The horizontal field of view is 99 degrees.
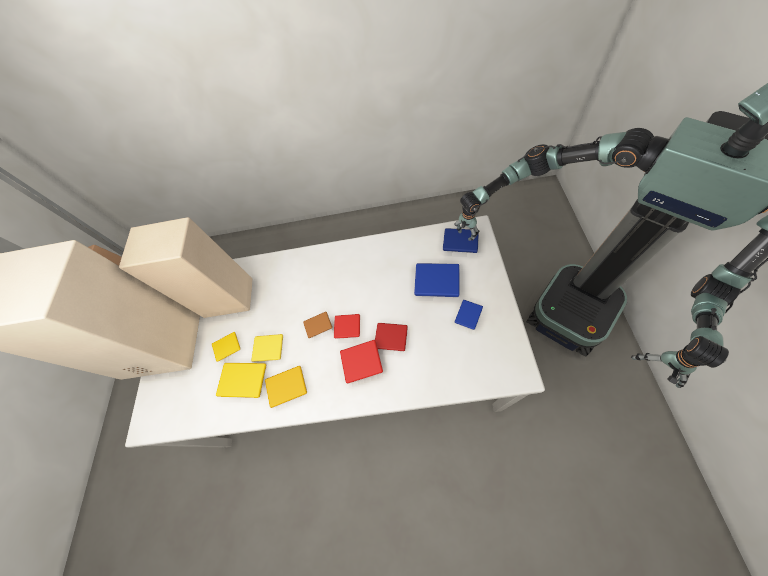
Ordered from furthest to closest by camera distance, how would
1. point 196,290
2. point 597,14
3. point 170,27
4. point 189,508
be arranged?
point 189,508 → point 597,14 → point 170,27 → point 196,290

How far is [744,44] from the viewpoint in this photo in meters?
1.239

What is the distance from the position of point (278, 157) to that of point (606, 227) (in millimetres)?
2330

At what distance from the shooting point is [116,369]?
149.9 cm

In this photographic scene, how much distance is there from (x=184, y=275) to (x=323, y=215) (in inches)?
66.66

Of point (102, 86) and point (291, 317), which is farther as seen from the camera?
point (102, 86)

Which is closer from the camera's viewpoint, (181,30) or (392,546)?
(181,30)

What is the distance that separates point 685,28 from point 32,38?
9.990 ft

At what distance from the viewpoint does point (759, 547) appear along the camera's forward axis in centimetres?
150.2

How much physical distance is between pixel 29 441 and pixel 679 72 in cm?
393.1

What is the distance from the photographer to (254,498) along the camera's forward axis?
6.550 ft

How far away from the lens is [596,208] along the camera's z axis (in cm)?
230.7

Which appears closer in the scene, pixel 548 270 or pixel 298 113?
pixel 298 113

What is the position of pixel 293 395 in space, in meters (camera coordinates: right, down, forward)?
(-0.409, 0.486, 1.479)

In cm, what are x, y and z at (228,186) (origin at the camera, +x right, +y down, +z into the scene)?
(-119.5, -78.0, 251.4)

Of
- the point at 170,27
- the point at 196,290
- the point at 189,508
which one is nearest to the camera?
the point at 196,290

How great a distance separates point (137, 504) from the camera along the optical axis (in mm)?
2070

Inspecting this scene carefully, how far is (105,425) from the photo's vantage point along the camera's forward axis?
2.330 m

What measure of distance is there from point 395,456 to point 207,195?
7.718ft

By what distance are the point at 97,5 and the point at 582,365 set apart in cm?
319.4

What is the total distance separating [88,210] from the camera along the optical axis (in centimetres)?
249.0

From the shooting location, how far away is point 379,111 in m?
2.108

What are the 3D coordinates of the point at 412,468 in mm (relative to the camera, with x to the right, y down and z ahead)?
(170, 1079, 1955)
